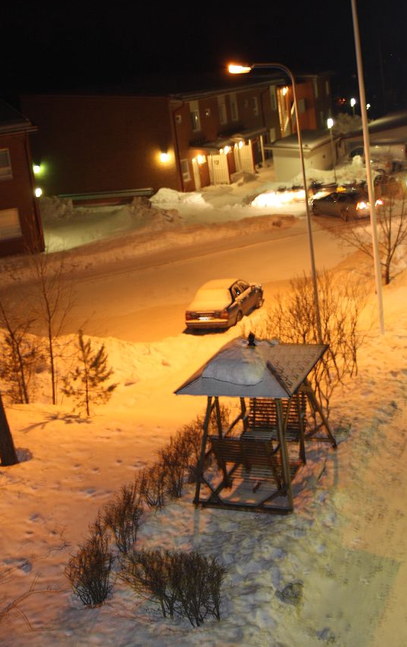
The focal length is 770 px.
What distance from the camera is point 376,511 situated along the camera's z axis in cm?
1025

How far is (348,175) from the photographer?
46042 millimetres

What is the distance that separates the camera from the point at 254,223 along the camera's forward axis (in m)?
35.7

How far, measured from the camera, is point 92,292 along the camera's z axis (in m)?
27.3

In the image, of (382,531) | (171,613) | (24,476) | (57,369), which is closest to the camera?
(171,613)

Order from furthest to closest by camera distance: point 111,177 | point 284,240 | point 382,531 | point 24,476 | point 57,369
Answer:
1. point 111,177
2. point 284,240
3. point 57,369
4. point 24,476
5. point 382,531

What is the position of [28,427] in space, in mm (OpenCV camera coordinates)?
(-3295, 1944, 14514)

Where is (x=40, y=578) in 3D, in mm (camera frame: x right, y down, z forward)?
(-1854, 2893, 8882)

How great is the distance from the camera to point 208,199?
143ft

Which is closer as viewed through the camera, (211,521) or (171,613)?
(171,613)

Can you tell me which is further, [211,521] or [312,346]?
[312,346]

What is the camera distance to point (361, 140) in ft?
172

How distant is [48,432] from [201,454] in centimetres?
493

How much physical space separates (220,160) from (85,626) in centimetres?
4250

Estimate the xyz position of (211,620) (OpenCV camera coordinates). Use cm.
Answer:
(8, 293, 779)

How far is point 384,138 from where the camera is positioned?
51505 mm

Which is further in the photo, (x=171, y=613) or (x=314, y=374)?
(x=314, y=374)

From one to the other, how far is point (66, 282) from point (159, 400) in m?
13.0

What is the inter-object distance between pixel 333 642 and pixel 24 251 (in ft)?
97.9

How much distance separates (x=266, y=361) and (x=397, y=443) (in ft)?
11.5

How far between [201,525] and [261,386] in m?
1.92

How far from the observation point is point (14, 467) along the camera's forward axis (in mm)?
12280

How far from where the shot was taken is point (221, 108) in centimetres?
4958
